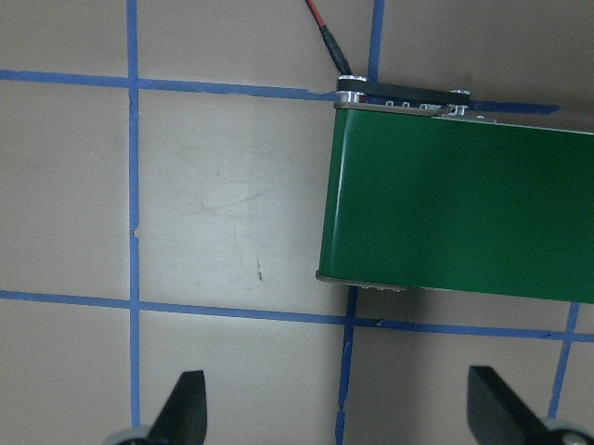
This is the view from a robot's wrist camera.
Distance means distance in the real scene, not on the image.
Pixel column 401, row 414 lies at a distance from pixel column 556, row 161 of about 321 millimetres.
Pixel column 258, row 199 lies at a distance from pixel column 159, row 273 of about 138 millimetres.
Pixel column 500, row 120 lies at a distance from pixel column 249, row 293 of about 316 millimetres.
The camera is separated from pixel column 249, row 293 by 474 millimetres.
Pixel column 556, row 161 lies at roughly 366 millimetres from the camera.
